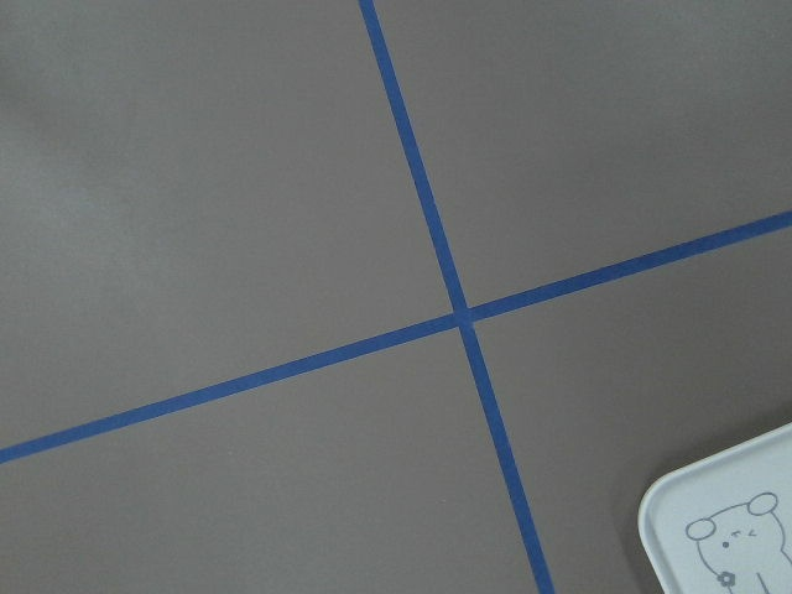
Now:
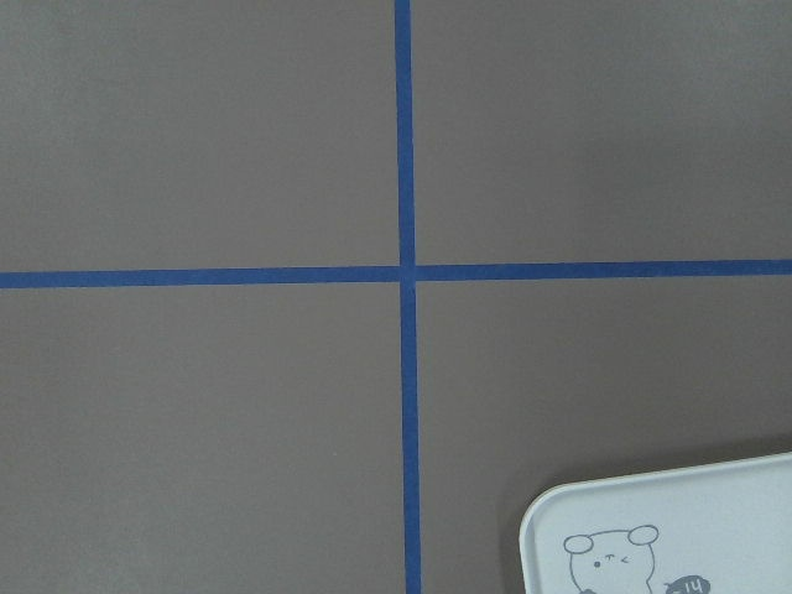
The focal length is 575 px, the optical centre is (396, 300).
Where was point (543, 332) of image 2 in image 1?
[603, 335]
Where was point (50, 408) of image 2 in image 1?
[184, 522]
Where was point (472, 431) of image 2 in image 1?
[564, 445]
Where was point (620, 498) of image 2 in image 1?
[727, 473]
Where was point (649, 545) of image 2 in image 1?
[771, 512]
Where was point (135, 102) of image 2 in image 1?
[193, 238]
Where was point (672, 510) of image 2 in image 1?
[783, 472]
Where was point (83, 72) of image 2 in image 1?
[146, 226]
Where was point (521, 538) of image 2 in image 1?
[643, 538]
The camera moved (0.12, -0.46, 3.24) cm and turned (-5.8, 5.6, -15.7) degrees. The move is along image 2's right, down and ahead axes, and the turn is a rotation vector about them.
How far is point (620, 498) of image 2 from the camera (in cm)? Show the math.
Same point in image 1: (727, 473)
Lens distortion: small
Without the rotation = (727, 473) rotated by (5.8, -5.6, 15.7) degrees = (602, 475)
Disparity in y = 475 - 498 = -23 px
Pixels from centre = 475 - 300 = 175 px
Depth = (focal length · move down - pixels from centre · move ahead) / disparity = (575 · (-0.46) - 175 · 3.24) / (-23) = (-264.5 - 567) / (-23) = -831.5 / (-23) = 36.2 cm
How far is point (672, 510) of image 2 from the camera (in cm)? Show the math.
Same point in image 1: (783, 472)
Lens distortion: small
Without the rotation = (783, 472) rotated by (5.8, -5.6, 15.7) degrees = (649, 486)
Disparity in y = 486 - 510 = -24 px
Pixels from centre = 486 - 300 = 186 px
Depth = (focal length · move down - pixels from centre · move ahead) / disparity = (575 · (-0.46) - 186 · 3.24) / (-24) = (-264.5 - 602.64) / (-24) = -867.14 / (-24) = 36.1 cm
